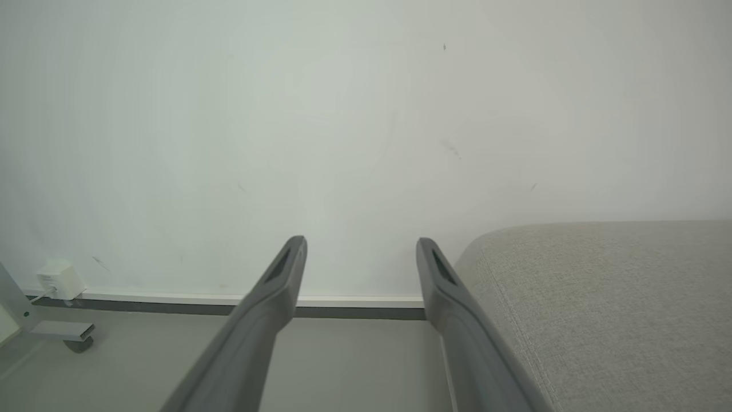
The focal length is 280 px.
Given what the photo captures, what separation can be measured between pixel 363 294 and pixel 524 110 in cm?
52.3

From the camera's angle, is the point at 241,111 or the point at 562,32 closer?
the point at 562,32

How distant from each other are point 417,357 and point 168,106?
2.397 ft

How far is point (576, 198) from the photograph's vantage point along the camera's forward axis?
0.53m

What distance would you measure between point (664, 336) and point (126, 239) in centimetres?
97.2

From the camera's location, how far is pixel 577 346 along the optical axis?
239 millimetres

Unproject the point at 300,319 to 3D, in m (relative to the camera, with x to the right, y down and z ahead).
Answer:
(-0.168, 0.245, 0.752)

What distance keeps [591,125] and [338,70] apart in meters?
0.45

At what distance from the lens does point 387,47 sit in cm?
44.4

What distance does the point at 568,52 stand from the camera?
16.52 inches

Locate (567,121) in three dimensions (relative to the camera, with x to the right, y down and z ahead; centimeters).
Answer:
(35.8, -18.8, 46.7)

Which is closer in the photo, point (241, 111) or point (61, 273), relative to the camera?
point (241, 111)

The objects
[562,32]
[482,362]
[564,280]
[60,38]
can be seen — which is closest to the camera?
[482,362]

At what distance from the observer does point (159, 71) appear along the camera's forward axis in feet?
1.61

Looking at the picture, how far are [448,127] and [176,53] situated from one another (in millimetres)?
496

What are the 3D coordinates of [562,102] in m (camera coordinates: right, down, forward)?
(0.341, -0.214, 0.454)

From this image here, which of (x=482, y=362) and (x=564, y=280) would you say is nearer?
(x=482, y=362)

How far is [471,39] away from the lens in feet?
1.40

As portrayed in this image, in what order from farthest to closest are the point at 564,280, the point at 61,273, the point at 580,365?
the point at 61,273 > the point at 564,280 > the point at 580,365

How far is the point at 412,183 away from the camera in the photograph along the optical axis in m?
0.55

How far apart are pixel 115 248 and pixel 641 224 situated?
3.563 feet

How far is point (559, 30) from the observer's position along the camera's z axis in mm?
406

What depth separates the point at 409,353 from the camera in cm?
63.8
